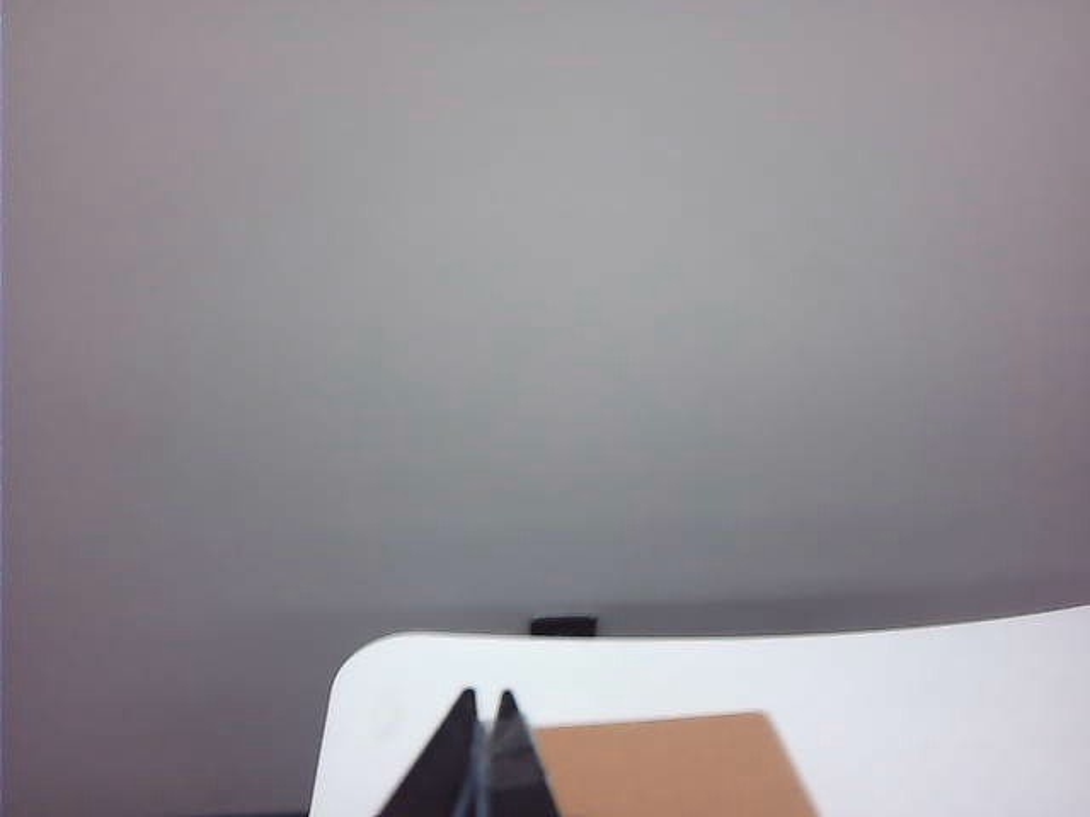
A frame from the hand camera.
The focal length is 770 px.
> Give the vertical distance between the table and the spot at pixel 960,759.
Approx. 0.0 in.
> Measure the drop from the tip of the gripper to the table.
Approx. 12.9 in.
